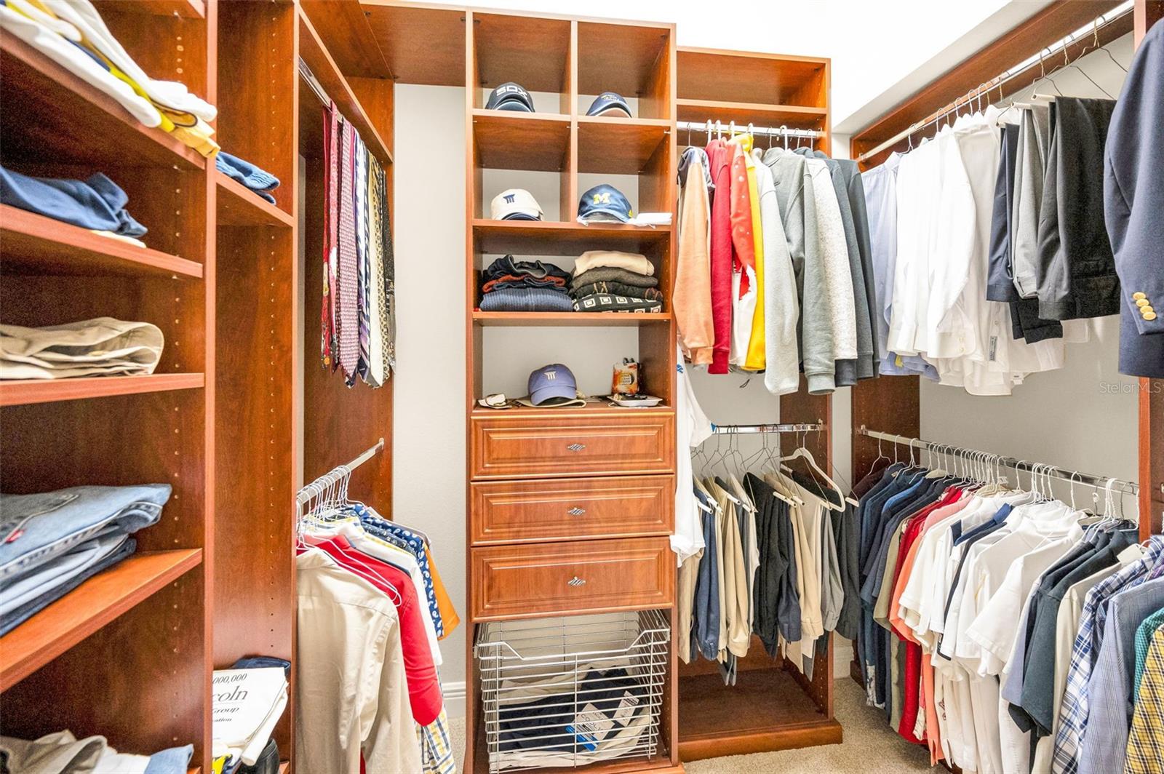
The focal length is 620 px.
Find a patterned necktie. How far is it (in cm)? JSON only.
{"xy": [348, 261], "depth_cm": 161.0}
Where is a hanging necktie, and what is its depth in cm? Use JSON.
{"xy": [329, 218], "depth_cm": 152.3}
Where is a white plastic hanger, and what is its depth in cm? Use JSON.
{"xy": [815, 474], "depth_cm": 232.4}
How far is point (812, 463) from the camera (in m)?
2.253
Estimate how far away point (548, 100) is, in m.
2.360
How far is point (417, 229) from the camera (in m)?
2.311
